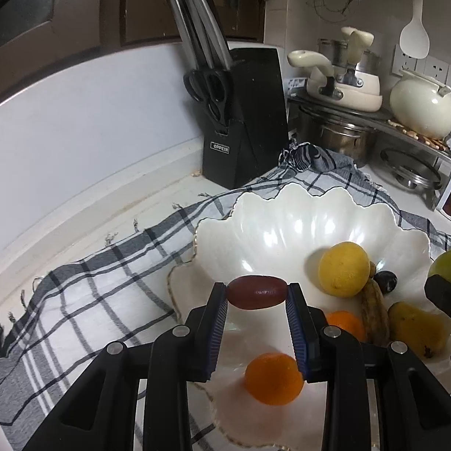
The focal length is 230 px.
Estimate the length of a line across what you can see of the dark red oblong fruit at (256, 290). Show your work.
True span: about 1.9 cm
Opposite edges: (256, 275), (256, 309)
Span in pixels = 309 - 275 = 34 px
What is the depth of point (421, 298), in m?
0.20
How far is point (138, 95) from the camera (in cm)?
25.8
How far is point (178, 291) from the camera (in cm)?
16.4
